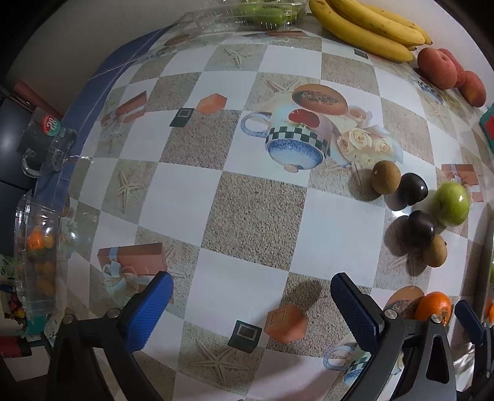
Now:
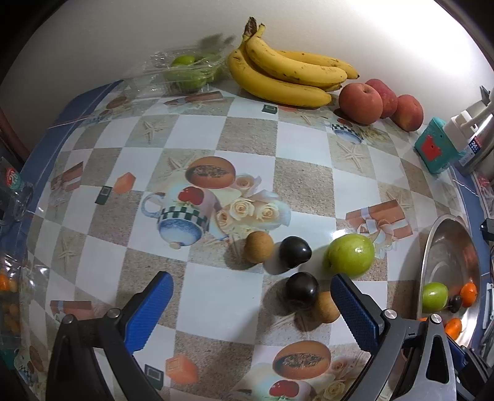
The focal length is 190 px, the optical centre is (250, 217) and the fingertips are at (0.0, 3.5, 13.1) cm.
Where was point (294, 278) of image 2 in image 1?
[414, 215]
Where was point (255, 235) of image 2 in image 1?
[386, 163]
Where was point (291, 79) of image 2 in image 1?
[378, 30]
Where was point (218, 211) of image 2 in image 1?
[338, 137]
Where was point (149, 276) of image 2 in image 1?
[256, 204]
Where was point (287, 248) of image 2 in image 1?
[408, 183]
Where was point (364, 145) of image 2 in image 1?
[445, 107]
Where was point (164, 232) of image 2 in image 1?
[275, 153]
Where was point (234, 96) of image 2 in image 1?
[320, 37]
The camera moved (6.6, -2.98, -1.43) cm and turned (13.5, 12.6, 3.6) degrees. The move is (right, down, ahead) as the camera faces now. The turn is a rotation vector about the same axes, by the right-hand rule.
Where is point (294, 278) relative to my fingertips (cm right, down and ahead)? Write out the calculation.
In image 1: (414, 215)
Lens distortion: too large to triangulate
Estimated depth ~ 13.6 cm
Right of the camera ~ 3.3 cm
Down from the camera ~ 4.6 cm
From the fingertips = (right, down, depth) - fingertips = (3.3, 4.6, 13.6) - (0.0, 3.5, 13.1) = (3.3, 1.1, 0.5) cm
Is that point where the fingertips would close? maybe
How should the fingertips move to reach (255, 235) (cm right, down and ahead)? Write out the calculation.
In image 1: (386, 163)
Lens distortion: too large to triangulate
Estimated depth ~ 14.5 cm
Right of the camera = (x - centre x) * depth / focal length = (255 - 250) * 14.5 / 190 = 0.4 cm
Down from the camera = (y - centre y) * depth / focal length = (235 - 217) * 14.5 / 190 = 1.4 cm
From the fingertips = (right, down, depth) - fingertips = (0.4, 1.4, 14.5) - (0.0, 3.5, 13.1) = (0.4, -2.1, 1.4) cm
Is that point where the fingertips would close? no
